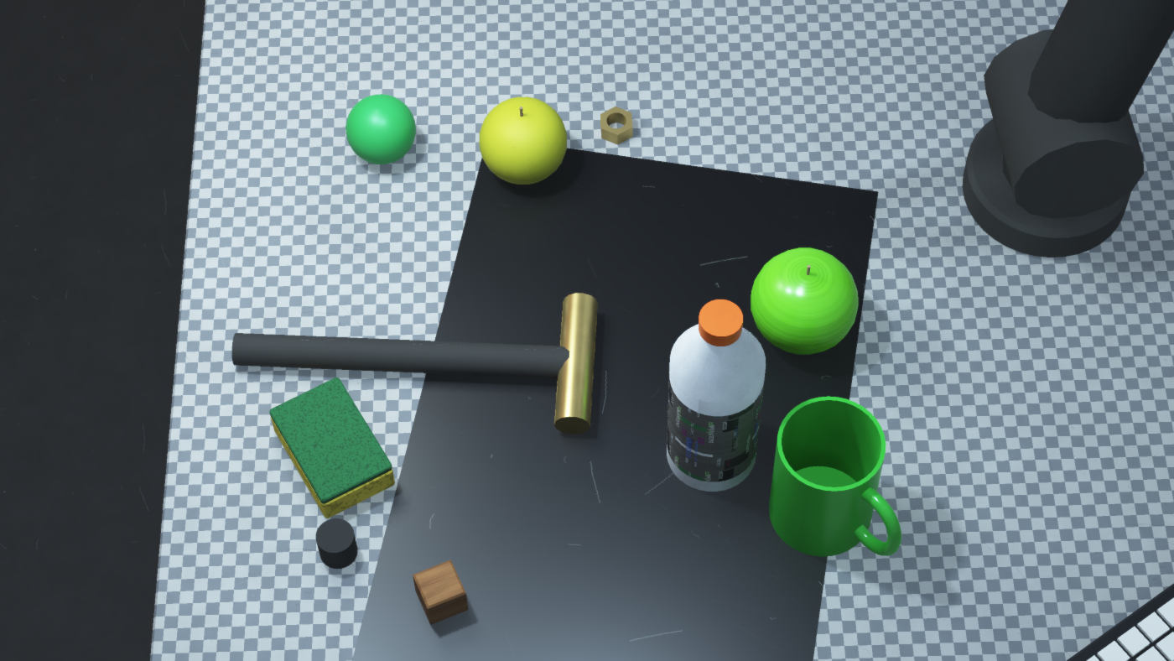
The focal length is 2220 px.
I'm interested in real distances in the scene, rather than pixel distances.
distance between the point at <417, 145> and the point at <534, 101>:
0.4 feet
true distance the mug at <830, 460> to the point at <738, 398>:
0.5 feet
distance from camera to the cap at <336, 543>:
5.3 feet
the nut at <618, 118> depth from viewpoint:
6.0 feet
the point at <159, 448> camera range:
8.4 feet
